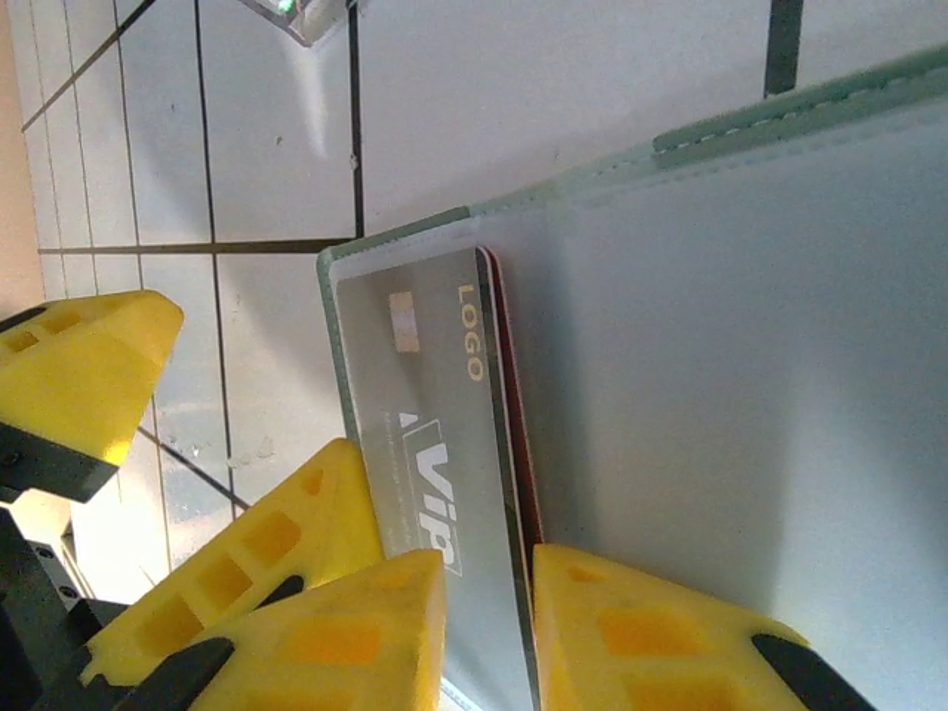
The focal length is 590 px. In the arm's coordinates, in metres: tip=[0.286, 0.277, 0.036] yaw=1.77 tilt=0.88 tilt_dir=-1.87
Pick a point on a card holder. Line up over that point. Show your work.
Card holder: pixel (741, 341)
Spot straight below the gripper: (526, 559)
Gap right in the picture ≈ 0.032 m
Gap up in the picture ≈ 0.037 m
Picture right, in the arm's axes = (cos(yaw), sin(yaw)) = (cos(1.77), sin(1.77)) = (-0.198, 0.980)
Picture up, in the arm's axes = (-sin(yaw), cos(yaw)) = (-0.980, -0.198)
Move = gap right * picture right + gap up * picture up = 0.032 * (-0.198, 0.980) + 0.037 * (-0.980, -0.198) = (-0.043, 0.024) m
New position = tip + move = (0.286, 0.277) + (-0.043, 0.024) = (0.243, 0.301) m
Distance to move = sqrt((-0.043)^2 + 0.024^2) = 0.049 m
Already lined up (within 0.02 m)? 0.049 >= 0.02, so no
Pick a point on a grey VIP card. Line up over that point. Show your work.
Grey VIP card: pixel (422, 416)
Spot straight below the gripper: (526, 559)
Gap right in the picture ≈ -0.024 m
Gap up in the picture ≈ 0.022 m
Picture right, in the arm's axes = (cos(yaw), sin(yaw)) = (cos(1.77), sin(1.77)) = (-0.198, 0.980)
Picture up, in the arm's axes = (-sin(yaw), cos(yaw)) = (-0.980, -0.198)
Move = gap right * picture right + gap up * picture up = -0.024 * (-0.198, 0.980) + 0.022 * (-0.980, -0.198) = (-0.017, -0.028) m
New position = tip + move = (0.286, 0.277) + (-0.017, -0.028) = (0.269, 0.249) m
Distance to move = sqrt((-0.017)^2 + (-0.028)^2) = 0.033 m
Already lined up (within 0.02 m)? 0.033 >= 0.02, so no
